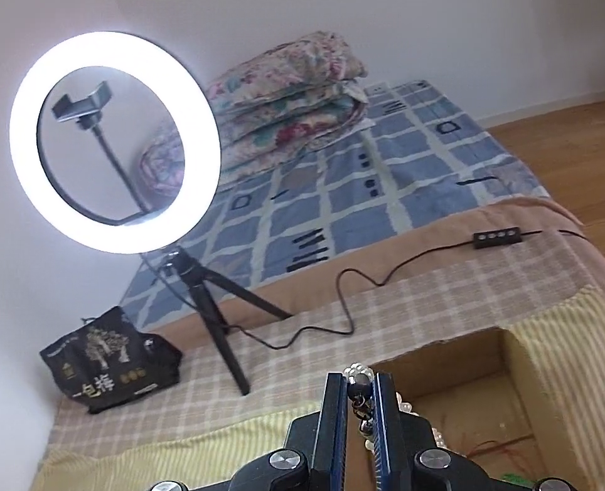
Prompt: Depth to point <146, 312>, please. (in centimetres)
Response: 81.4 centimetres

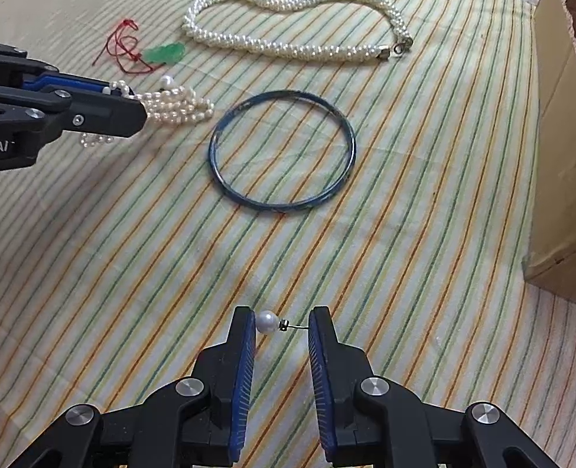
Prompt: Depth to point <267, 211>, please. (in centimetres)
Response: 15.3 centimetres

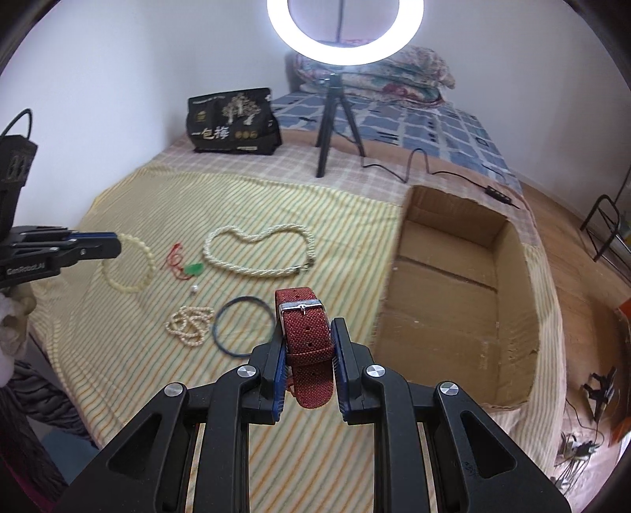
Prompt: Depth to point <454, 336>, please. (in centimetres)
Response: 21.8 centimetres

